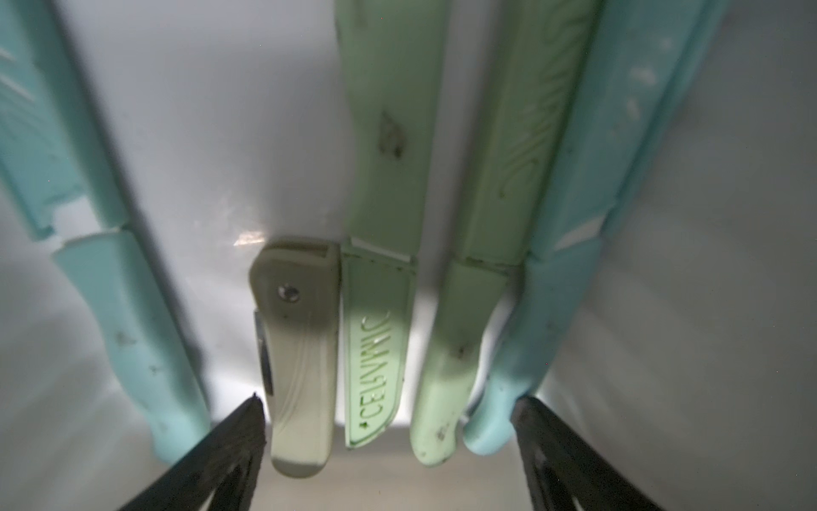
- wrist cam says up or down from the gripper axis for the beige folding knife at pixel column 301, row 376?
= up
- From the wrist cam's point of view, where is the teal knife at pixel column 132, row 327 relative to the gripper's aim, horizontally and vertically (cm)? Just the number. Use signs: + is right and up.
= (-7.0, +3.7)
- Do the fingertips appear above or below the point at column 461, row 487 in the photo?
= above
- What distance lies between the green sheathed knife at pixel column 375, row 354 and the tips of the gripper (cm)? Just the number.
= 2.8
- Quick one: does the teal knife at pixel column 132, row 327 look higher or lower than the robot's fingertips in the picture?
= higher
